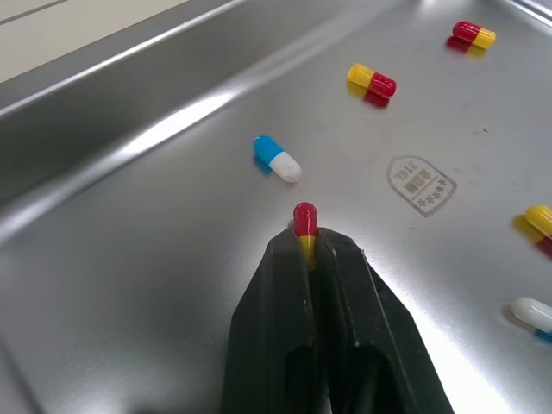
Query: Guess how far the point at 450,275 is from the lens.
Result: 10.7 centimeters
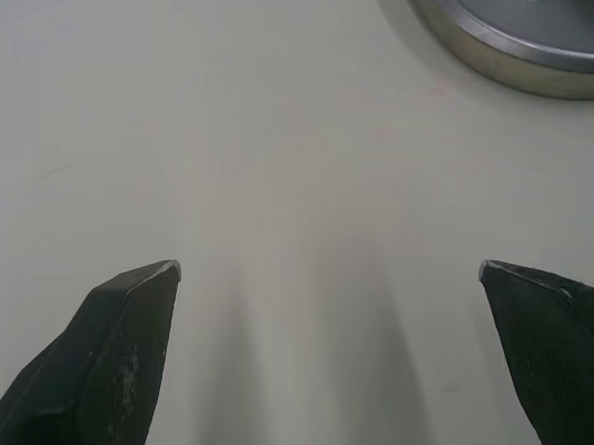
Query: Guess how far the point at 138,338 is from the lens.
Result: 7.3 centimeters
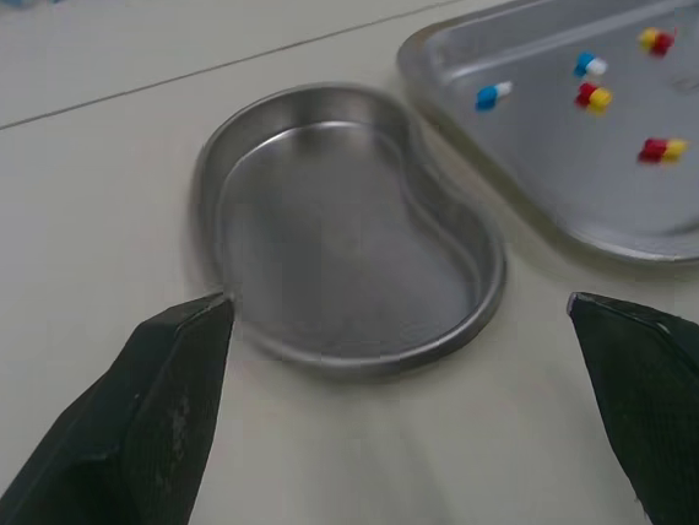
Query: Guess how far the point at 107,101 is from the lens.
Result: 32.2 centimeters
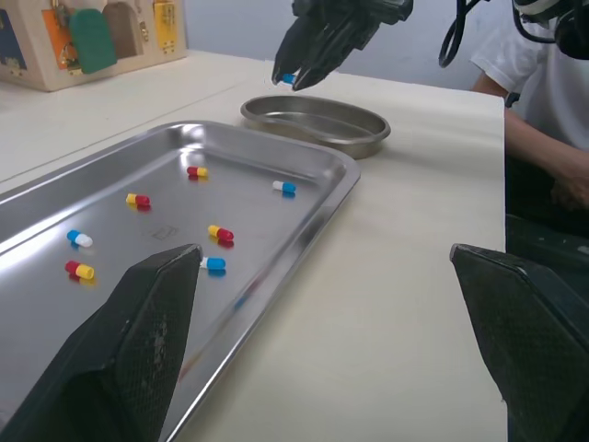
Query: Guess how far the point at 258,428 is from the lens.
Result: 15.2 centimeters
